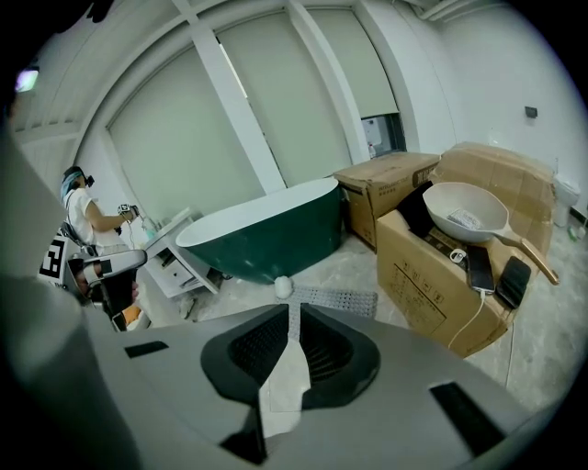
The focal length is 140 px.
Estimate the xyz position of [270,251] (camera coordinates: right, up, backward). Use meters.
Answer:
(-0.156, -0.089, -0.864)

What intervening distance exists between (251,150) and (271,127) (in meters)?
0.31

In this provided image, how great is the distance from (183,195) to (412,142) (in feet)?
9.16

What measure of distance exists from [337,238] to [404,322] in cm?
70.8

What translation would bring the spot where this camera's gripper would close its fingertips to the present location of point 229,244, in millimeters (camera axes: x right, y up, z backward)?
(-368, 9, -639)

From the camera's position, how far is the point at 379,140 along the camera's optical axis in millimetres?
1499

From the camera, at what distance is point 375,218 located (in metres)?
0.75

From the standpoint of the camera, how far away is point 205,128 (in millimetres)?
1018

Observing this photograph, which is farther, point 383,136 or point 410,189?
point 383,136

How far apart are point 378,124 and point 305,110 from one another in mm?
1102

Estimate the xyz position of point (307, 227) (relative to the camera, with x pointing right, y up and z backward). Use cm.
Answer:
(7.5, 6.0, -86.1)

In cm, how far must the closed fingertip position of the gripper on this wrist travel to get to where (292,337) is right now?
76.3

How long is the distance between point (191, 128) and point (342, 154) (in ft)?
5.16

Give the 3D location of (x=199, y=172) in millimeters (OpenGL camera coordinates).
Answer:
(-995, 677, -1210)

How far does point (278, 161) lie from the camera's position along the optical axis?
127.0 centimetres

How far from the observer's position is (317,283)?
92.9cm

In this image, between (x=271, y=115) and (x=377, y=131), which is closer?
(x=271, y=115)

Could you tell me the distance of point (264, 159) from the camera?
1.14 meters

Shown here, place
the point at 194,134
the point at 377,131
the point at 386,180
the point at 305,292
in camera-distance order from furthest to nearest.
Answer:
the point at 377,131, the point at 194,134, the point at 305,292, the point at 386,180

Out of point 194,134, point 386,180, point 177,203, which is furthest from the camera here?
point 177,203

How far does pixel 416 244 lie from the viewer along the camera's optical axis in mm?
348

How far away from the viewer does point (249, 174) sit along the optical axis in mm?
1324

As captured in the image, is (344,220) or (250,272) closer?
(250,272)

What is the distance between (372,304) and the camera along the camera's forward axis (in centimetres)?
66.3

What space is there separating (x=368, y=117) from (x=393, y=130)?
455 mm

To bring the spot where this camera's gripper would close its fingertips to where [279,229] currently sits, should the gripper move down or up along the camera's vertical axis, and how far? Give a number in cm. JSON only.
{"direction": "up", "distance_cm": 9.3}

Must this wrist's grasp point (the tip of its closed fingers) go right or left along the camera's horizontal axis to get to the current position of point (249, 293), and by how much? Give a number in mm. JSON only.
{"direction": "left", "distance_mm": 376}
